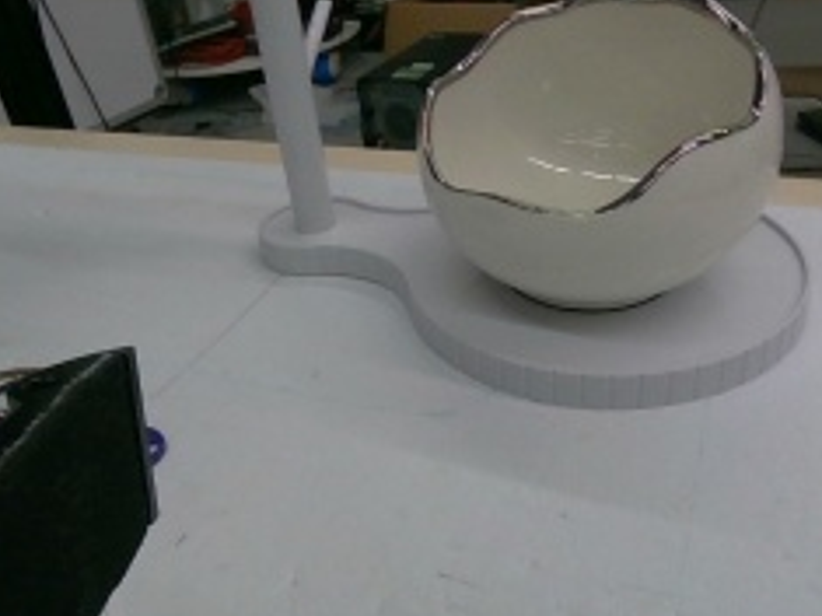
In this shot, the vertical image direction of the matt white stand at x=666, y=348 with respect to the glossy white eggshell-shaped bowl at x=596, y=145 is down.
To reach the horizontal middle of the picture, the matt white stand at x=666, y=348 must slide left.
